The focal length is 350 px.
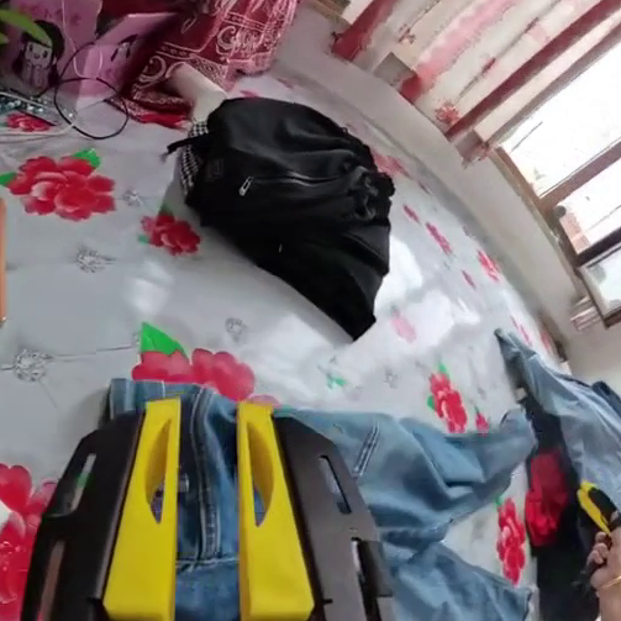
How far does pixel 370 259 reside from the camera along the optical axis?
58.5cm

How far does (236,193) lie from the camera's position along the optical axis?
17.24 inches

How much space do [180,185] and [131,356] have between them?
322 mm

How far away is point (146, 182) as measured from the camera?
47.9 centimetres

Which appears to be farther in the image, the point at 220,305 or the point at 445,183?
the point at 445,183

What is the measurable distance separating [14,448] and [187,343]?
21.3 cm

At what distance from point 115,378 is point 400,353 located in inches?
20.52

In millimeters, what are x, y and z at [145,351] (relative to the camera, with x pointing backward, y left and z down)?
(-330, 170, 37)

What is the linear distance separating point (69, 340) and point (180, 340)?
12.2 centimetres

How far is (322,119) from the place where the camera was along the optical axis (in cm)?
58.8

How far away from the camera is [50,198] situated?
1.178ft

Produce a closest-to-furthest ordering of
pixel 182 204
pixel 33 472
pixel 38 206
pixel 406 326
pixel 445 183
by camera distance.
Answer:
pixel 33 472 < pixel 38 206 < pixel 182 204 < pixel 406 326 < pixel 445 183

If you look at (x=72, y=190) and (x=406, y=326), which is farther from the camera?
(x=406, y=326)

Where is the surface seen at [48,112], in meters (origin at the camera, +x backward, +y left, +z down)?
(-0.445, 0.402, -0.375)

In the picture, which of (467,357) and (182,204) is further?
(467,357)

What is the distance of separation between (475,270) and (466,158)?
1.891 feet

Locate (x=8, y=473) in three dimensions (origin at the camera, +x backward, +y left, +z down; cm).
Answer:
(-18.3, 24.2, 12.0)

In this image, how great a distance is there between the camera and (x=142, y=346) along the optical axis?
0.332 m

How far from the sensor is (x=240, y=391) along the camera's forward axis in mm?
377

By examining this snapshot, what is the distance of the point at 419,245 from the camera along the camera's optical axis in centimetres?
111.0

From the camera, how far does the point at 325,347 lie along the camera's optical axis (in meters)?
0.523

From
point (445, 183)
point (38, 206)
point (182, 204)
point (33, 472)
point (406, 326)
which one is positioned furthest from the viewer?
point (445, 183)

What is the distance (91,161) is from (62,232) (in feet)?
0.553
